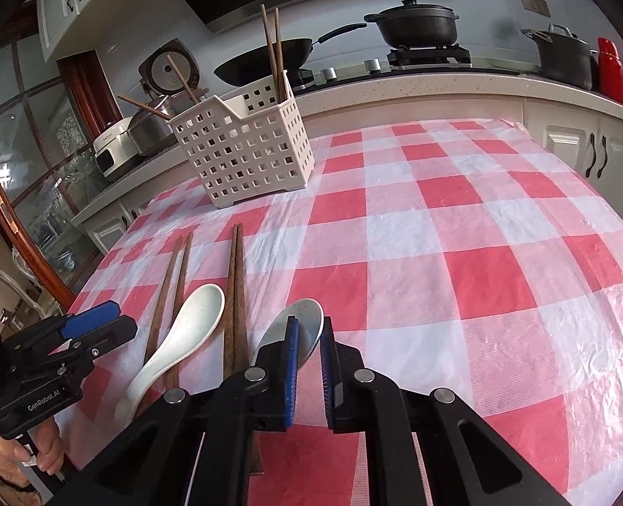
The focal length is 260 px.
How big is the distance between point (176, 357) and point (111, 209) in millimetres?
824

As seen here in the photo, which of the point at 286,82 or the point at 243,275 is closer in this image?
the point at 243,275

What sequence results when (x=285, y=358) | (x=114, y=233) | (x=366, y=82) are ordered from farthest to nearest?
(x=114, y=233), (x=366, y=82), (x=285, y=358)

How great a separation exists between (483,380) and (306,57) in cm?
79.9

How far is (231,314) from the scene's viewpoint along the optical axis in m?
0.177

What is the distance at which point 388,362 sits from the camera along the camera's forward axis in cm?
12.3

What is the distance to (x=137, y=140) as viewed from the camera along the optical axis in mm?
702

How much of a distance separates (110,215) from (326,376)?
97.3 cm

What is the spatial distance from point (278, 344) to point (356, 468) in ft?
0.235

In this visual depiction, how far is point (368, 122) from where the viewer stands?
0.441m

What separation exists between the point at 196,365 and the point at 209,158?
0.828ft

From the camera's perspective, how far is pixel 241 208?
325mm

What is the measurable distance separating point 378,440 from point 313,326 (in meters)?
0.066

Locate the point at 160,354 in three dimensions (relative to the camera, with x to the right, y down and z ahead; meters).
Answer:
(-0.110, 0.073, 0.154)

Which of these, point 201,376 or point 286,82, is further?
point 286,82

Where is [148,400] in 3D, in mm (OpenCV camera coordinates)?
(-120, 107, 139)

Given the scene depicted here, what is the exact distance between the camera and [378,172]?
0.947 ft

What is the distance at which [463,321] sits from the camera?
4.92 inches

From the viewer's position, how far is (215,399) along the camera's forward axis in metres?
0.060

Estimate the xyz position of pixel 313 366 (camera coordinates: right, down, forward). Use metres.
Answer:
(0.001, 0.063, 0.135)

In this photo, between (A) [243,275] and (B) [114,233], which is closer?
(A) [243,275]

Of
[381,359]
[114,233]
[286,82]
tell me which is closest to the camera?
[381,359]

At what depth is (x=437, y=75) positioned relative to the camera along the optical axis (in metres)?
0.337
